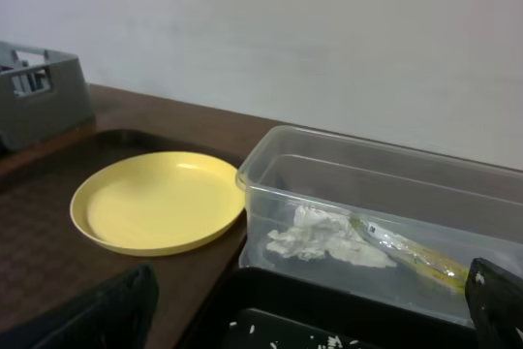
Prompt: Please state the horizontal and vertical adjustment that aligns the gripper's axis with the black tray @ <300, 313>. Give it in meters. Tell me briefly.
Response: Move 0.004 m left and 0.140 m down.

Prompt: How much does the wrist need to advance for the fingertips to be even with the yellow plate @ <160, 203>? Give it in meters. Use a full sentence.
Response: Only counting the approach direction, the yellow plate @ <160, 203> is forward of the fingertip plane by 0.245 m.

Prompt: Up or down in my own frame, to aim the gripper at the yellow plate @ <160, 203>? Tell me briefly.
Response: Go down.

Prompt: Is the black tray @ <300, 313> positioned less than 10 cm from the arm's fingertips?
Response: No

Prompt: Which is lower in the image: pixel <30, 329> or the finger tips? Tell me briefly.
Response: Pixel <30, 329> is lower in the image.

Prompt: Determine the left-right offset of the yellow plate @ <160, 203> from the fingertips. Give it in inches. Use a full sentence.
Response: The side-to-side move that centers the gripper on the yellow plate @ <160, 203> is 6.7 in left.

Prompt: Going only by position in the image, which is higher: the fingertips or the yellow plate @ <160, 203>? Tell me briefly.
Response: In the image, the yellow plate @ <160, 203> appears higher than the fingertips.

